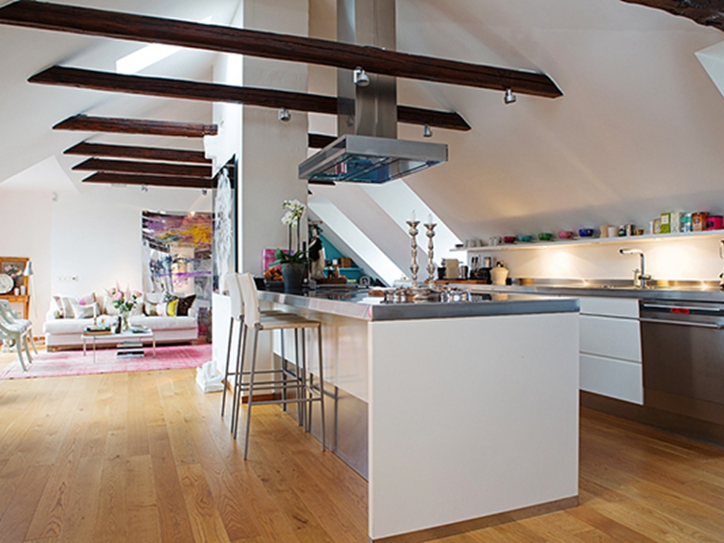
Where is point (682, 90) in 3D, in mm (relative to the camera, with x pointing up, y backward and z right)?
(1185, -3628, 2096)

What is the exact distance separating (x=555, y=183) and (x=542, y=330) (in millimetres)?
3119

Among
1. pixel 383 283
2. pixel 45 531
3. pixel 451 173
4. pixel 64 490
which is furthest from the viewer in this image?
pixel 383 283

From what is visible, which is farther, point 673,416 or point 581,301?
point 581,301

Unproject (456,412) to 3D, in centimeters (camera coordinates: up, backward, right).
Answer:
(-59, -231, 40)

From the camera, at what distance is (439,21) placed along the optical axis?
4.67 m

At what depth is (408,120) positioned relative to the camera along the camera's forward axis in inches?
205

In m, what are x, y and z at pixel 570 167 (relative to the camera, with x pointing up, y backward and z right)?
(0.93, -4.92, 1.86)

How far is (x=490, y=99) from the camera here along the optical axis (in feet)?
16.4

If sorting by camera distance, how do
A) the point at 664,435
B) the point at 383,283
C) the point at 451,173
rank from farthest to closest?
the point at 383,283 → the point at 451,173 → the point at 664,435

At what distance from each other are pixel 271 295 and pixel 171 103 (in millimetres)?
4574

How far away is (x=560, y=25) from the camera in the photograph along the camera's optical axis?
3.84 meters

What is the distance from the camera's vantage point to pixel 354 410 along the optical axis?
3029mm

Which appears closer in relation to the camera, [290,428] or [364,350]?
[364,350]

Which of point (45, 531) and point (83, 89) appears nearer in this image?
point (45, 531)

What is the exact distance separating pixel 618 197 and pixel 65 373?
6.04 meters

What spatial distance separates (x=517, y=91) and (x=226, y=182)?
9.09 feet

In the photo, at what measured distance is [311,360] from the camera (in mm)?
3674

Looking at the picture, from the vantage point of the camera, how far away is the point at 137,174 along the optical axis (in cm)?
853

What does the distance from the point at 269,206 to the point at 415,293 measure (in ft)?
8.72

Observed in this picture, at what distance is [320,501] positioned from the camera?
8.61 feet

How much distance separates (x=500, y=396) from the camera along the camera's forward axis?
2398 mm

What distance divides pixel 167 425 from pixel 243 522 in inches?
71.7
